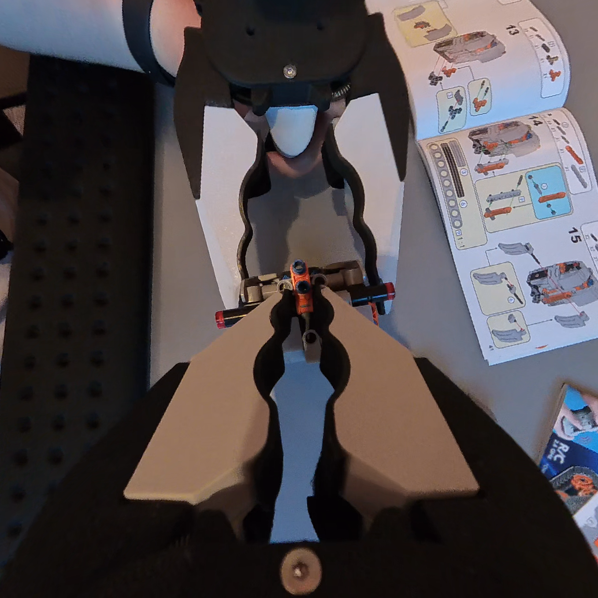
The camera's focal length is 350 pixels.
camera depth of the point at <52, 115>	29.7cm
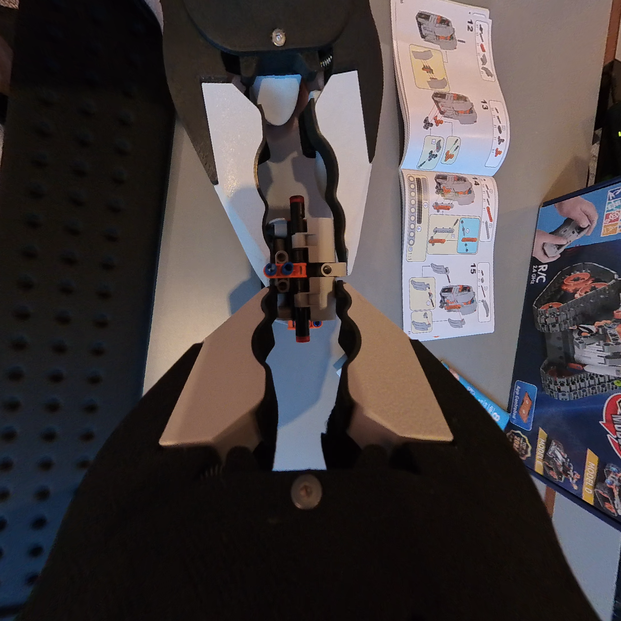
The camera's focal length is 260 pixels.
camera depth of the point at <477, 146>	27.8cm
